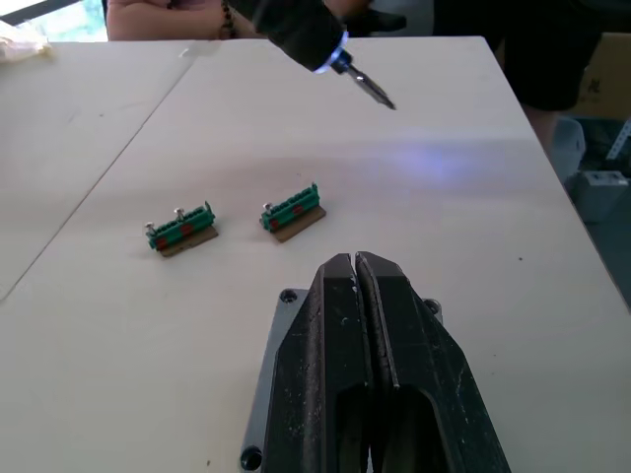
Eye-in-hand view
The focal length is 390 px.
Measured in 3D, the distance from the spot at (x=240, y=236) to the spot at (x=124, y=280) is 8.3 centimeters.
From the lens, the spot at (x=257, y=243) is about 27.6 centimeters away.
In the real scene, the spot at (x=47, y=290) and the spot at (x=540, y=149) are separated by 41.2 centimeters, point to point.
